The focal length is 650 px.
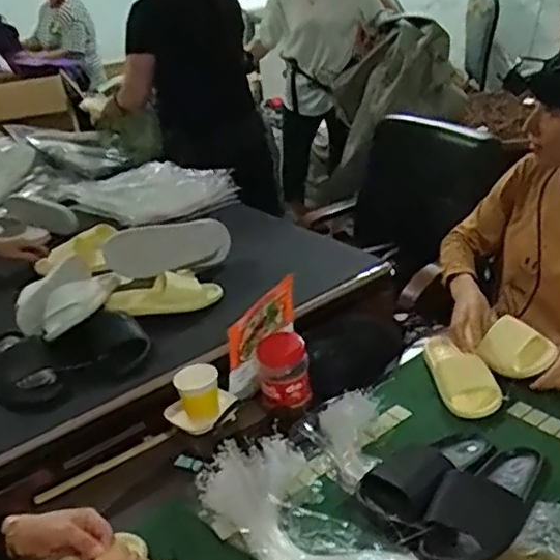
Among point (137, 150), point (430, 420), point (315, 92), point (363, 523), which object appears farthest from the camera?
point (315, 92)

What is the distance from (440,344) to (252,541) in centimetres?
51.7

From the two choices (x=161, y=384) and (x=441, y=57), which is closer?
(x=161, y=384)

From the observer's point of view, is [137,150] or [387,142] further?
[137,150]

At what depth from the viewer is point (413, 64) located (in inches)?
89.20

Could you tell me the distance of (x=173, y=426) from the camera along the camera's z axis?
1101mm

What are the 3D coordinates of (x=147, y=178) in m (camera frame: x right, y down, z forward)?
(-0.360, -0.276, 1.773)

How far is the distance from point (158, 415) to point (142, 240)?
38.3 centimetres

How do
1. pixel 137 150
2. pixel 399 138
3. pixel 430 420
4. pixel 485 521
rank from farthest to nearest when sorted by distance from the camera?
pixel 137 150
pixel 399 138
pixel 430 420
pixel 485 521

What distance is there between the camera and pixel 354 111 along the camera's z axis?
7.688ft

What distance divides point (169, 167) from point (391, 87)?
90.8 cm

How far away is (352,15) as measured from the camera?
2.40 metres

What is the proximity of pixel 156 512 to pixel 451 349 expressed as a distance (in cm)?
57.8

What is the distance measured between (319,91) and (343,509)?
173.3 centimetres

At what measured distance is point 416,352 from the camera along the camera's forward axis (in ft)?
4.08

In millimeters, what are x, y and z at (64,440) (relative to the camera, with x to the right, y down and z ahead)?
(-340, 253, 1032)

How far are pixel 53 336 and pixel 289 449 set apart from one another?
1.507 feet

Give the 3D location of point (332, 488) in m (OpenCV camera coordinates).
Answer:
(0.080, 0.315, 0.982)

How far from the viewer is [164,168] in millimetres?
1797

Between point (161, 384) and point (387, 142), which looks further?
point (387, 142)

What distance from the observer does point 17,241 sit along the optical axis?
1.50 meters

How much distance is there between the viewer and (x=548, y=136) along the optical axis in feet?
3.65

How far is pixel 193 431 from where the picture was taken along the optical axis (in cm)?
104.2
